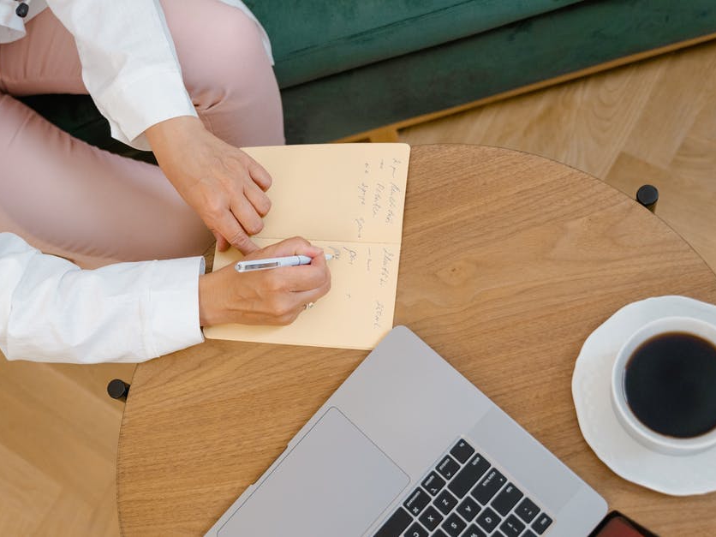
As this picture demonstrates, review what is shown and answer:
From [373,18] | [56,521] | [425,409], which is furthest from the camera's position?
[56,521]

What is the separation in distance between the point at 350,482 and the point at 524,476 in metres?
0.16

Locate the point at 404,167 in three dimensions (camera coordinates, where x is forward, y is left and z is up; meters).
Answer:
(0.80, -0.05, 0.11)

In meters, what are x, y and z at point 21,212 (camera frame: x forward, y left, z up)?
(0.94, 0.44, 0.07)

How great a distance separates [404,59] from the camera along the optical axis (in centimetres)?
121

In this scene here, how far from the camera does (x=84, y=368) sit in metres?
1.42

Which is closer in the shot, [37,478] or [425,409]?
[425,409]

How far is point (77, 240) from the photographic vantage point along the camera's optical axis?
968 millimetres

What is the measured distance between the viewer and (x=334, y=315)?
76 cm

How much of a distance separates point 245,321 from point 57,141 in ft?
1.43

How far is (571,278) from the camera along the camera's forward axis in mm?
739

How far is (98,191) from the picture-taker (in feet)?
3.15

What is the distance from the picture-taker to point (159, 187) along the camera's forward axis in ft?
3.24

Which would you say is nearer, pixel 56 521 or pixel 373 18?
pixel 373 18

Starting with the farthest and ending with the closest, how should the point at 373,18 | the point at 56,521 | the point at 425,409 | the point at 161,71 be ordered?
1. the point at 56,521
2. the point at 373,18
3. the point at 161,71
4. the point at 425,409

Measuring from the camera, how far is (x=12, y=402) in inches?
55.9

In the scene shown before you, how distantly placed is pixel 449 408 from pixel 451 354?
0.06 meters

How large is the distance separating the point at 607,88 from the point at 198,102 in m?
0.82

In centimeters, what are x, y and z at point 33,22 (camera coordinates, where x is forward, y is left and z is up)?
(99, 45, 34)

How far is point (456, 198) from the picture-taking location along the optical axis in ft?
2.57

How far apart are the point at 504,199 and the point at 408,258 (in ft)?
0.38

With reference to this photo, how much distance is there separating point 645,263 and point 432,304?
0.21 m

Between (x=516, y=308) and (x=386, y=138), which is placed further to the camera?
(x=386, y=138)
